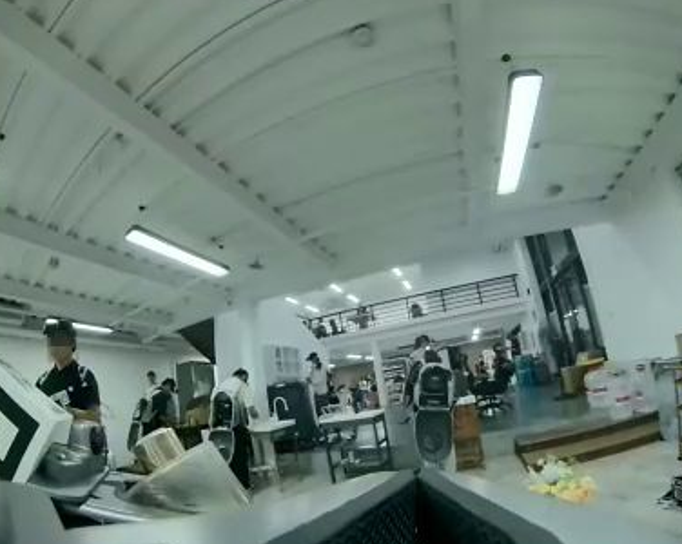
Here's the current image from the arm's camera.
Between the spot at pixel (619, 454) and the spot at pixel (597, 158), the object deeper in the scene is the spot at pixel (597, 158).
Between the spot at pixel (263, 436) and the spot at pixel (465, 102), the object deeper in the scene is the spot at pixel (263, 436).
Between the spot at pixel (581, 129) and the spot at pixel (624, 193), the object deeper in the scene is the spot at pixel (624, 193).
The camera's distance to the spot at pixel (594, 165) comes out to 7 ft.
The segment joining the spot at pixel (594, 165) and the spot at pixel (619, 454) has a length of 9 ft.
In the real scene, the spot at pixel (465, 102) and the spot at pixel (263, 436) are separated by 12 ft, point to point.
